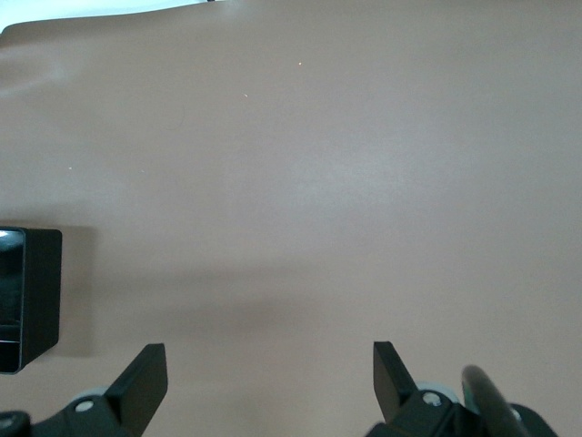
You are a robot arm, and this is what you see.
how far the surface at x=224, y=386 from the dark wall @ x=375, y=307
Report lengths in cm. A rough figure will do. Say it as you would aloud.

Not in this picture

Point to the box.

x=27, y=300

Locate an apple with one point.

Apple not visible

